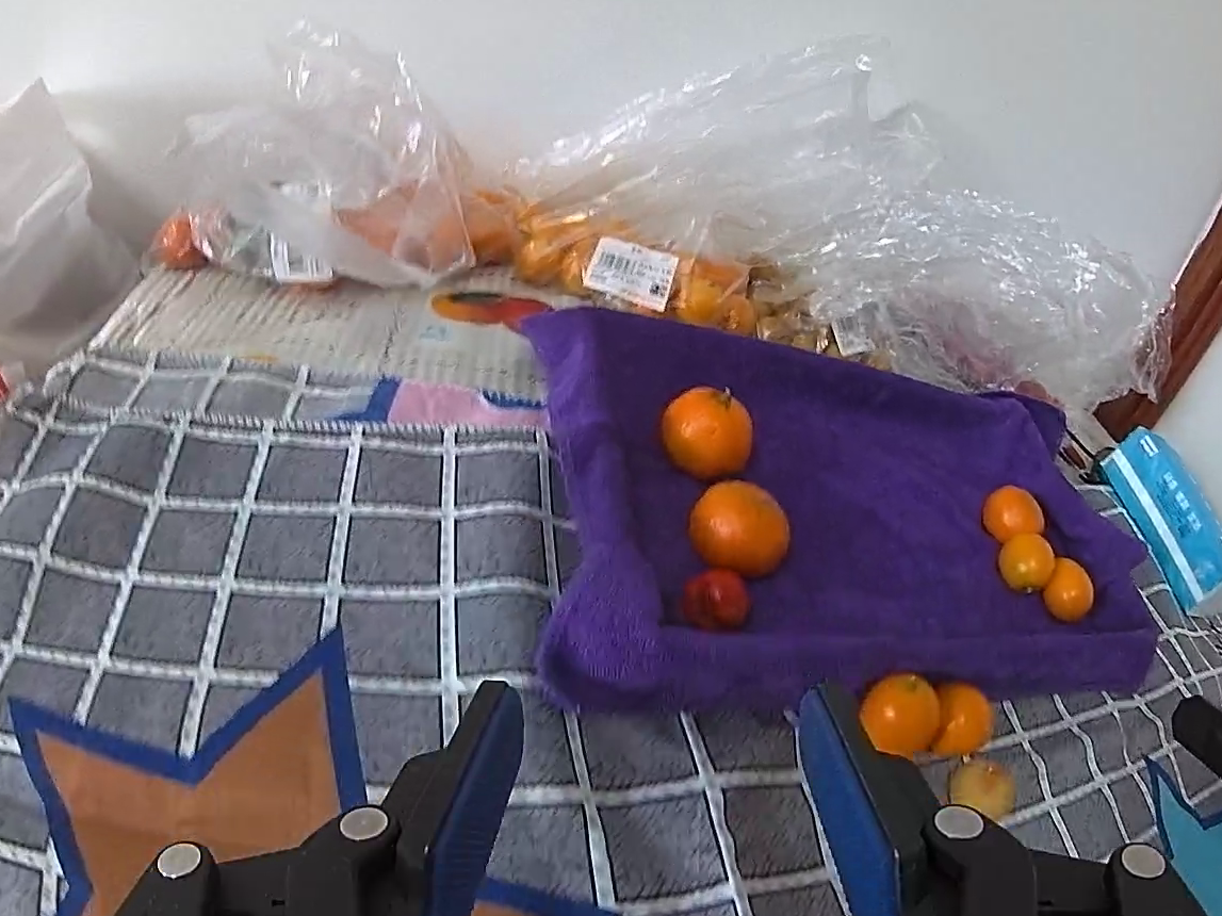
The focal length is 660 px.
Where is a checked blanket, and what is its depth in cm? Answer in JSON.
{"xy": [228, 537], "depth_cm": 21.0}
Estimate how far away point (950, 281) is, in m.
0.402
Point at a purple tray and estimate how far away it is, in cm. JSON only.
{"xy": [889, 430], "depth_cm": 40.5}
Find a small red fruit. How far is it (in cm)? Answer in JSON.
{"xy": [715, 601], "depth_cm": 23.6}
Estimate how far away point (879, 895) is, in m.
0.071
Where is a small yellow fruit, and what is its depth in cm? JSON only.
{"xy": [984, 787], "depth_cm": 21.6}
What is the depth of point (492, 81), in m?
0.374
